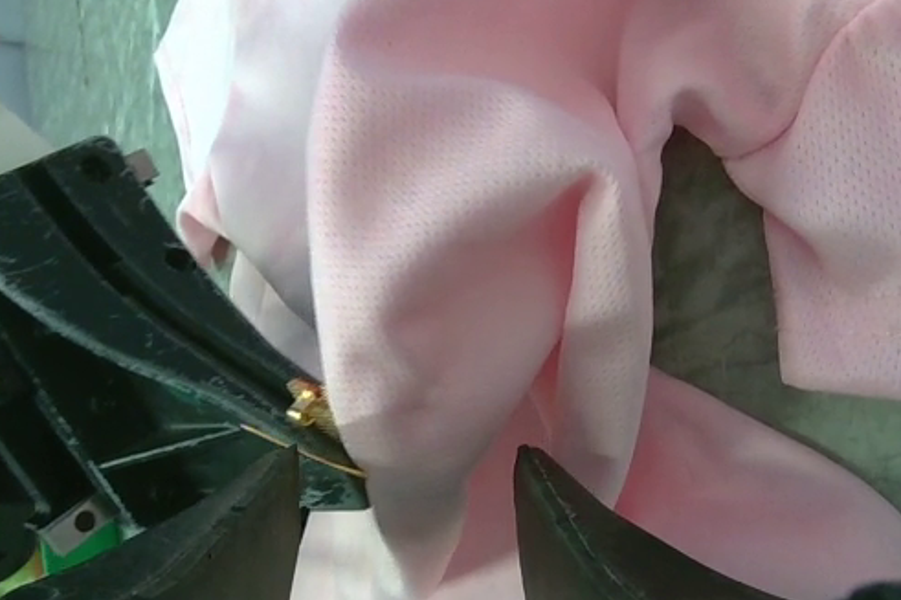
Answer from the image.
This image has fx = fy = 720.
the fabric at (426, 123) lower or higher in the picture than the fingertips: Higher.
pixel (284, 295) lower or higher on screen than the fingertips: Higher.
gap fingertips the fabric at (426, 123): 2.6 inches.
